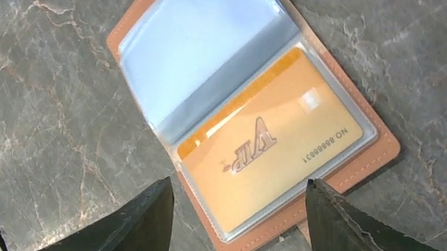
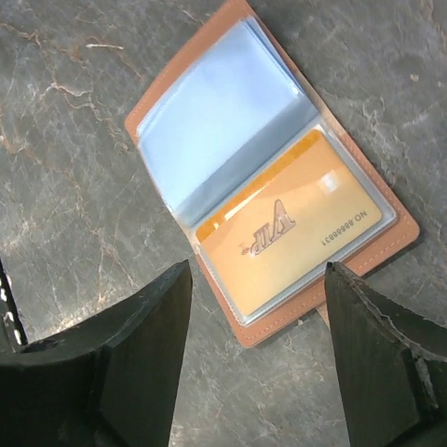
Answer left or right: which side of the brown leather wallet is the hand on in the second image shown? left
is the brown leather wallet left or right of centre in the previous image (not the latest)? right
